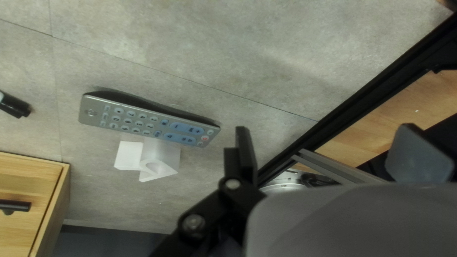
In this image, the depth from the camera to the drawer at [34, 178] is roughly 14.5 in.
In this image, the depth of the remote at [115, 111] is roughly 10.4 in.
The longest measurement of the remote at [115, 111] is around 5.9 in.
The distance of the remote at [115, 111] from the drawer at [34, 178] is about 8.3 in.
